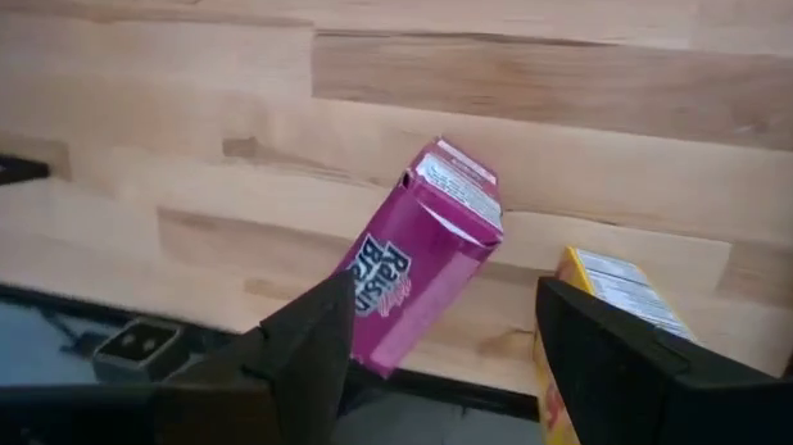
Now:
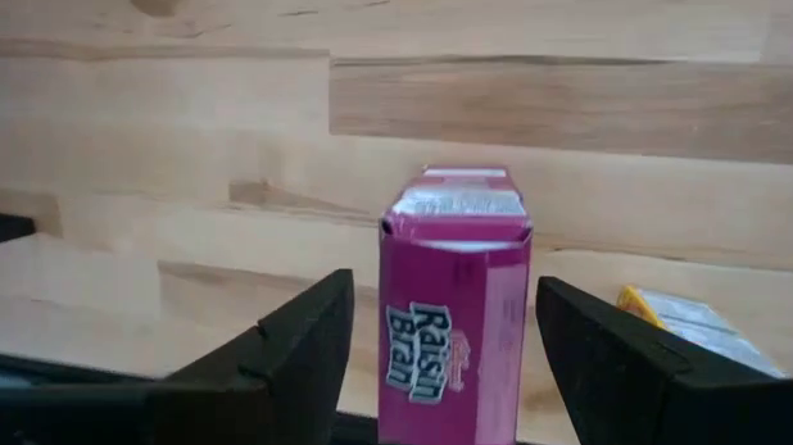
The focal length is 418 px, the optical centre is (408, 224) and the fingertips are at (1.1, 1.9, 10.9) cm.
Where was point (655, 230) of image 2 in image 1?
[594, 196]
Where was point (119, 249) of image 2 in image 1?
[122, 195]
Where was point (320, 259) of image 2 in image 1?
[304, 211]
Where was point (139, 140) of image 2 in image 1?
[141, 96]
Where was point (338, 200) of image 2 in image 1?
[320, 159]
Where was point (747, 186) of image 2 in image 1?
[674, 160]
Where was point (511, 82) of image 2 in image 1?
[471, 57]
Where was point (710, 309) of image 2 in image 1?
[636, 268]
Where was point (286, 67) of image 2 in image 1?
[274, 34]
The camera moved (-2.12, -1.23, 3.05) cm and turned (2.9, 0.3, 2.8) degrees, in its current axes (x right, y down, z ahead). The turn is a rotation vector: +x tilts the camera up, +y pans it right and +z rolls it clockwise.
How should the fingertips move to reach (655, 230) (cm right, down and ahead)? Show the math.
Match in image 1: (594, 196)
Lens distortion: small
Corrected for the turn = (594, 196) rotated by (-2.9, -0.3, -2.8) degrees = (590, 208)
Parallax in x = 590 - 655 = -65 px
Pixels from centre = 590 - 408 = 182 px
Depth = (focal length * move right - pixels from centre * move ahead) / parallax = (418 * (-2.12) - 182 * 3.05) / (-65) = (-886.16 - 555.1) / (-65) = -1441.26 / (-65) = 22.2 cm
Right of the camera = (x - centre x) * depth / focal length = (655 - 408) * 22.2 / 418 = 13.1 cm
Down from the camera = (y - centre y) * depth / focal length = (230 - 224) * 22.2 / 418 = 0.3 cm
Offset = (right, down, depth) - fingertips = (13.1, 0.3, 22.2) - (1.1, 1.9, 10.9) = (12.0, -1.6, 11.3) cm
Would closing now pinch that exact spot? no
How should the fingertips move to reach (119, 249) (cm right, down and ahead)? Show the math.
Match in image 1: (122, 195)
Lens distortion: small
Corrected for the turn = (122, 195) rotated by (-2.9, -0.3, -2.8) degrees = (119, 230)
Parallax in y = 230 - 249 = -19 px
Pixels from centre = 230 - 224 = 6 px
Depth = (focal length * move down - pixels from centre * move ahead) / parallax = (418 * (-1.23) - 6 * 3.05) / (-19) = (-514.14 - 18.3) / (-19) = -532.44 / (-19) = 28.0 cm
Right of the camera ≈ -19.6 cm
Down from the camera ≈ 1.7 cm
Offset = (right, down, depth) - fingertips = (-19.6, 1.7, 28.0) - (1.1, 1.9, 10.9) = (-20.7, -0.2, 17.1) cm
Would closing now pinch that exact spot? no
